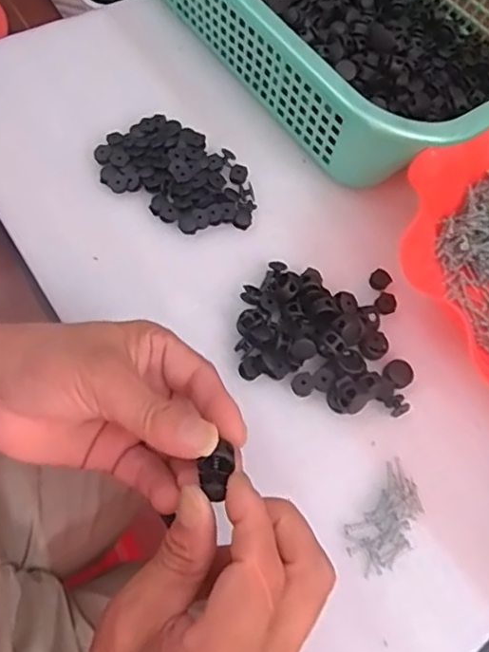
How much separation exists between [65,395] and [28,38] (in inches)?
13.18

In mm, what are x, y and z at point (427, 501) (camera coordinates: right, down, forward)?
(103, 97, 362)

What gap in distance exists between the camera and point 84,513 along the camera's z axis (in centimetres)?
52.4

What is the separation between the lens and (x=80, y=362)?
27.4 cm

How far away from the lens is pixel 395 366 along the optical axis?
389 millimetres

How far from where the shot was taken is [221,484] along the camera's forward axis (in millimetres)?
265

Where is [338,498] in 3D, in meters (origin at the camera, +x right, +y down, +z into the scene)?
(0.052, 0.095, 0.356)

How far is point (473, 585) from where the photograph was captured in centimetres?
34.8

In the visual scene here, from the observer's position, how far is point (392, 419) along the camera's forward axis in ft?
1.25

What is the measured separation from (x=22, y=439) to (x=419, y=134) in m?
0.28

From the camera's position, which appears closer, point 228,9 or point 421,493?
point 421,493

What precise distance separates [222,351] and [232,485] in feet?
0.40

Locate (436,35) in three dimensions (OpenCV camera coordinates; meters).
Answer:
(0.175, -0.268, 0.514)

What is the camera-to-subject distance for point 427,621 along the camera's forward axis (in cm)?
33.7

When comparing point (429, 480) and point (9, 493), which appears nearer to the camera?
point (429, 480)

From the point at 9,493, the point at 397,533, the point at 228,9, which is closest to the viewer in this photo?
the point at 397,533

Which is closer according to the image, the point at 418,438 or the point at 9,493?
the point at 418,438

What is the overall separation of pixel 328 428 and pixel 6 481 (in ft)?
0.88

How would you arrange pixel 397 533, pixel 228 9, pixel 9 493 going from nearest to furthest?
pixel 397 533 → pixel 228 9 → pixel 9 493

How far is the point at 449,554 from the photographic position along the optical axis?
35.3cm

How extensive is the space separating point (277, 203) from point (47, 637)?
1.173 ft

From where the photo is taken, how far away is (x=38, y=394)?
0.27 metres

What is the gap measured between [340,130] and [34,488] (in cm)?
36.3
